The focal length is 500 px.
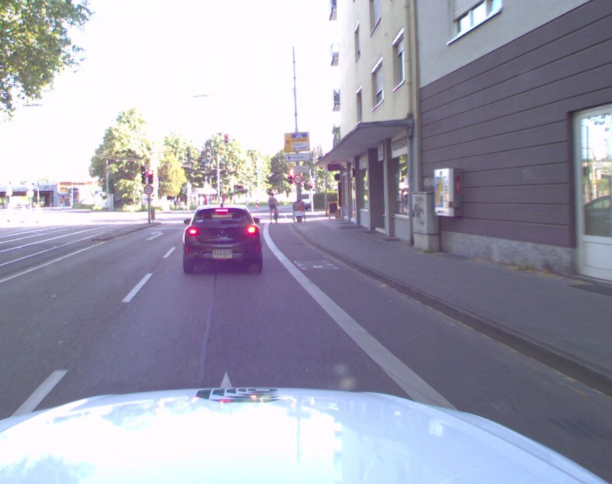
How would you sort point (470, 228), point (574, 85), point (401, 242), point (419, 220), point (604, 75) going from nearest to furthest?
1. point (604, 75)
2. point (574, 85)
3. point (470, 228)
4. point (419, 220)
5. point (401, 242)

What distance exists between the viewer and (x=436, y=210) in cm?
1189

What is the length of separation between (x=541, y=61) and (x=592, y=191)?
2.23 meters

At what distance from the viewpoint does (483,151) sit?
404 inches

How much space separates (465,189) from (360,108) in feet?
40.2

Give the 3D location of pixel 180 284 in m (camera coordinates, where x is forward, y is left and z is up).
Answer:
(9.07, 2.38, -0.77)

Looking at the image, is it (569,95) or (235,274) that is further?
(235,274)

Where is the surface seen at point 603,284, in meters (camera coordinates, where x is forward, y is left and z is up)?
(7.61, -3.97, -0.53)

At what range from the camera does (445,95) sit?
11589 mm

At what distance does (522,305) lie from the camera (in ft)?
21.9

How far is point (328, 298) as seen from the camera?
7.95m

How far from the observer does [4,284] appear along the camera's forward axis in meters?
8.82

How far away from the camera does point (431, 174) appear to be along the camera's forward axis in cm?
1252

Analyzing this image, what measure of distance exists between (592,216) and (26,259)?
41.9ft

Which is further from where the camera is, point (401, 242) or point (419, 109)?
point (401, 242)

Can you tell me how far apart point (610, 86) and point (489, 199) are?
10.9 ft

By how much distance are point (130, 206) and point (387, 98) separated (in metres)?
61.4

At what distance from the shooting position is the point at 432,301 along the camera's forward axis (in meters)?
7.38

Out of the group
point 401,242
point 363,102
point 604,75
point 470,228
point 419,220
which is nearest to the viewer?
point 604,75

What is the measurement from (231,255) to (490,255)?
5.01 metres

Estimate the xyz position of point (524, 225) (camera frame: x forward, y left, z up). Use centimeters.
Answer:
(923, -363, 33)

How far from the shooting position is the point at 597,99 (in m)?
7.42

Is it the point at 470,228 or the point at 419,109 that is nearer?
the point at 470,228
